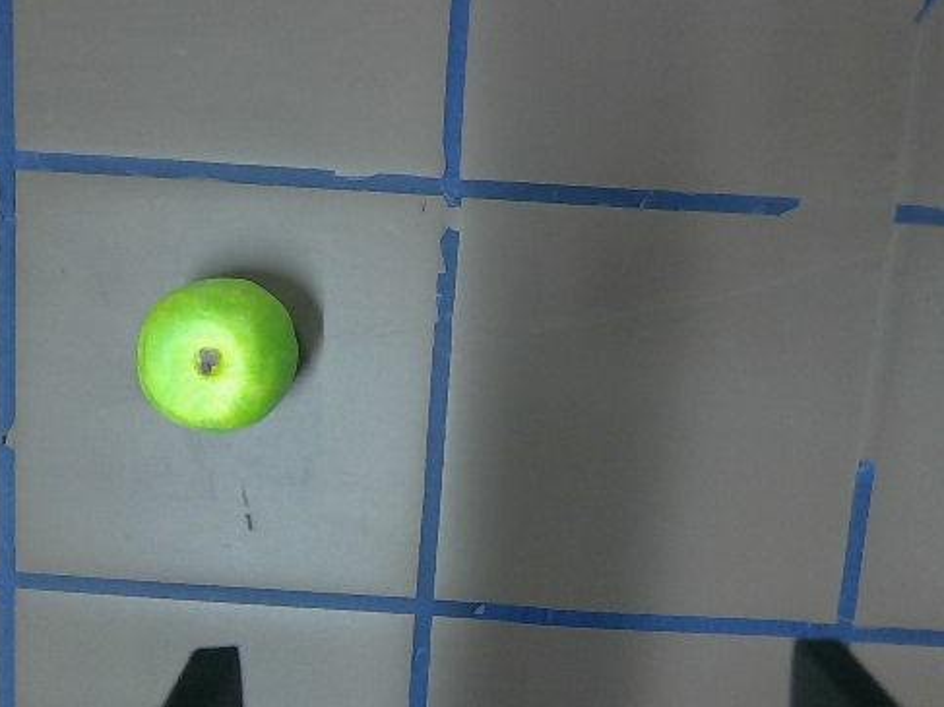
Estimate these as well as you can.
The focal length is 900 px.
TCP aim correction toward the lime green apple:
12 cm to the left; 2 cm up
forward gap from the gripper tips along the tool axis to the lime green apple:
27 cm
